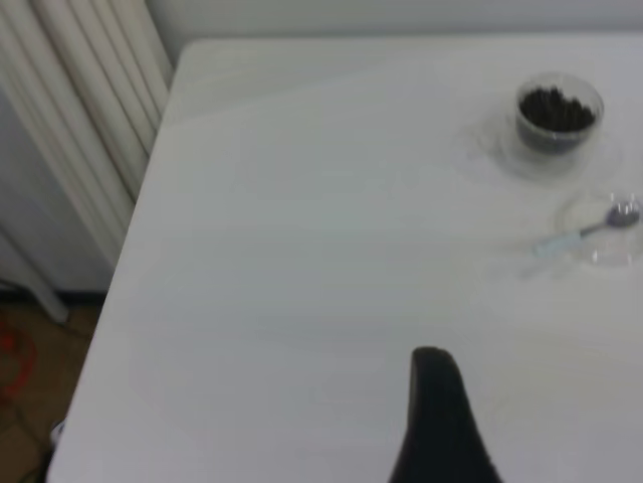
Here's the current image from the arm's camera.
### is point (438, 141) nearer to camera compared to point (149, 450)
nope

### How much distance separates the camera from point (126, 443)? A rough figure will do.
546 millimeters

### So how far away from us is point (141, 229) in this picture? A rough figure will do.
667 millimeters

### Estimate the real-world distance between point (517, 259) and point (126, 443). A rough figure will do.
406 millimeters

### How far back from the lens is point (414, 266)? A rough figure will do.
620 millimeters

### Camera-to-point (517, 259) range? A rough figure will do.
615 millimeters

